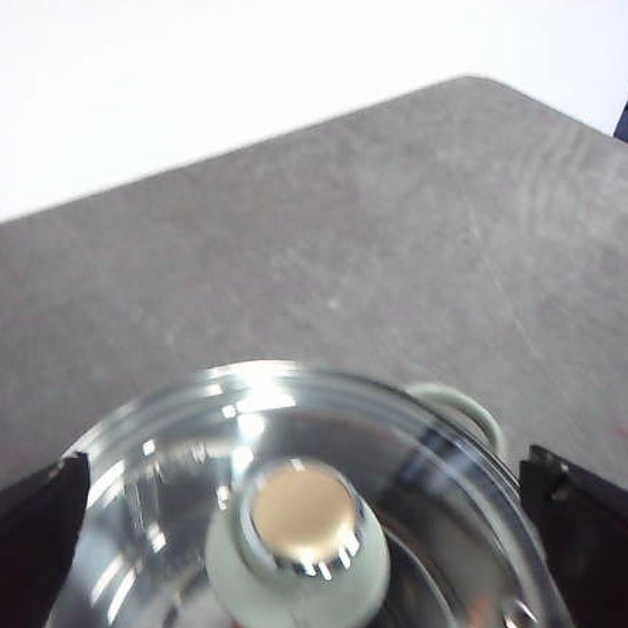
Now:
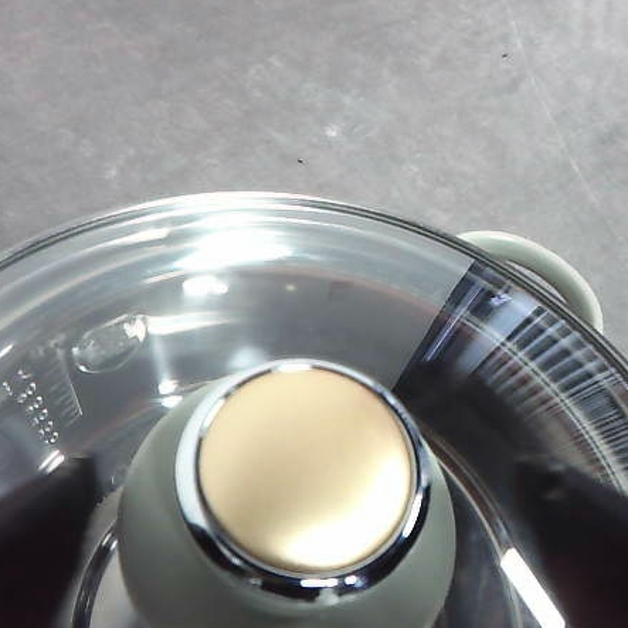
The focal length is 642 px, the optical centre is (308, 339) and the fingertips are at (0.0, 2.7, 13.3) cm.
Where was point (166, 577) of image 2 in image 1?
[236, 582]
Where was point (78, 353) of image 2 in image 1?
[162, 472]
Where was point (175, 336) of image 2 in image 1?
[225, 458]
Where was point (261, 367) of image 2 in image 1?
[284, 467]
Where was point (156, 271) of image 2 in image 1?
[218, 415]
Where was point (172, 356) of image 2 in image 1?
[223, 471]
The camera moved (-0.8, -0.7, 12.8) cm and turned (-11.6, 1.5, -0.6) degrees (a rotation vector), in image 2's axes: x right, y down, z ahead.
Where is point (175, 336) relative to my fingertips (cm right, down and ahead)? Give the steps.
In image 1: (225, 458)
Lens distortion: small
Corrected for the turn = (225, 458) rotated by (11.6, -1.5, 0.6) degrees = (209, 326)
Parallax in x = 209 - 175 = 34 px
Pixels from centre = 209 - 308 = -99 px
Depth = (focal length * move right - pixels from centre * move ahead) / parallax = (642 * (-0.8) - (-99) * 12.8) / 34 = (-513.6 - (-1267.2)) / 34 = 753.6 / 34 = 22.2 cm
Right of the camera = (x - centre x) * depth / focal length = (175 - 308) * 22.2 / 642 = -4.6 cm
Down from the camera = (y - centre y) * depth / focal length = (336 - 339) * 22.2 / 642 = -0.1 cm
From the fingertips = (right, down, depth) - fingertips = (-4.6, -0.1, 22.2) - (0.0, 2.7, 13.3) = (-4.6, -2.8, 8.9) cm
Is that point where the fingertips would close? no
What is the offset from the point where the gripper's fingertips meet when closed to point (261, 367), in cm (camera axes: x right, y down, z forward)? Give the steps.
In image 1: (284, 467)
Lens distortion: small
Corrected for the turn = (284, 467) rotated by (11.6, -1.5, 0.6) degrees = (267, 335)
Parallax in y = 335 - 367 = -32 px
Pixels from centre = 335 - 339 = -4 px
Depth = (focal length * move down - pixels from centre * move ahead) / parallax = (642 * (-0.7) - (-4) * 12.8) / (-32) = (-449.4 - (-51.2)) / (-32) = -398.2 / (-32) = 12.4 cm
Right of the camera = (x - centre x) * depth / focal length = (261 - 308) * 12.4 / 642 = -0.9 cm
Down from the camera = (y - centre y) * depth / focal length = (367 - 339) * 12.4 / 642 = 0.5 cm
From the fingertips = (right, down, depth) - fingertips = (-0.9, 0.5, 12.4) - (0.0, 2.7, 13.3) = (-0.9, -2.2, -0.9) cm
Is that point where the fingertips would close? no
